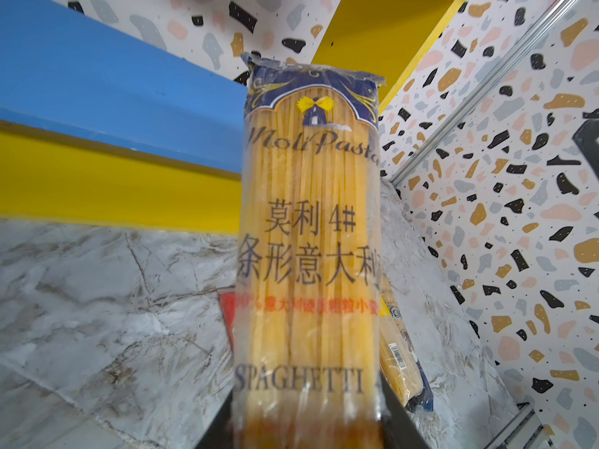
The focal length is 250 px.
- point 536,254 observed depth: 60.8 cm
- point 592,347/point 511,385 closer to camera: Point 592,347
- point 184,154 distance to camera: 30.0 cm
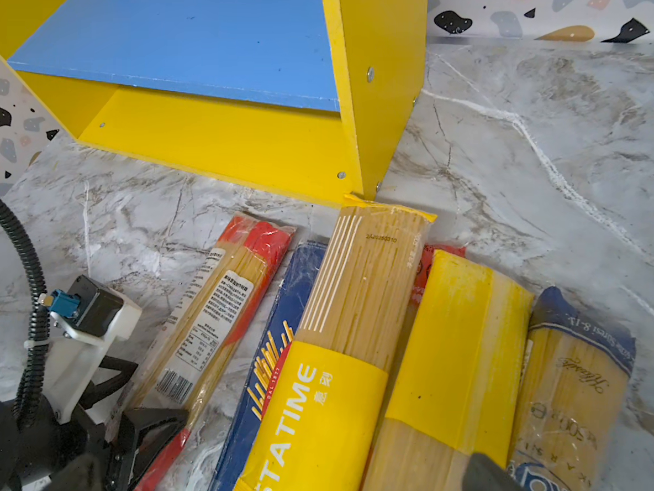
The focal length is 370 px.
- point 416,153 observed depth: 44.4 cm
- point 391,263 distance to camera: 31.5 cm
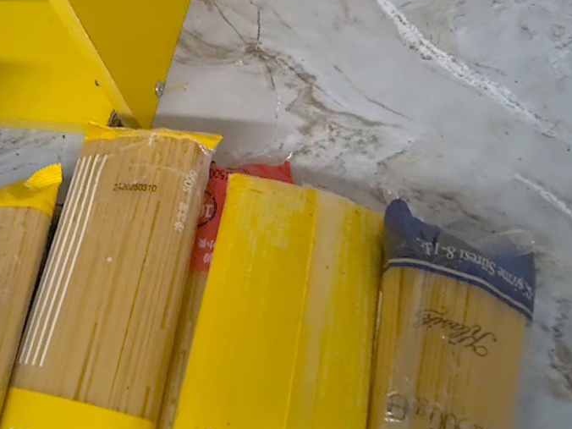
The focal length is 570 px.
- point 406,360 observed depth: 26.1 cm
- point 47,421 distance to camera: 24.9 cm
